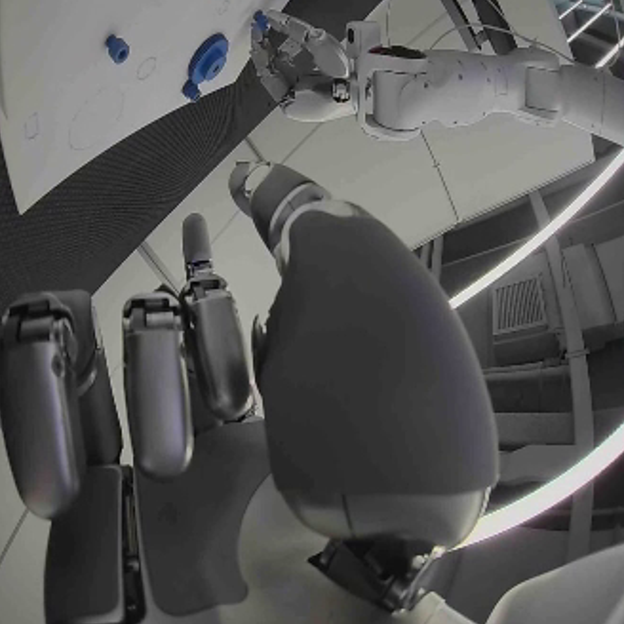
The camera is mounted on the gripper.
Question: Quick one: the point at (149,61) nearer the lens than the point at (227,92)? Reply YES or NO.
Answer: YES.

Question: How much is the distance from the point at (227,92) to the point at (80,177)?
Answer: It comes to 12.6 inches.

Question: How far from the point at (149,61) is the point at (118,153)?
Answer: Somewhere around 5.6 inches.

Question: Distance of the point at (189,25) from the lens?
Answer: 6.4 inches, roughly.

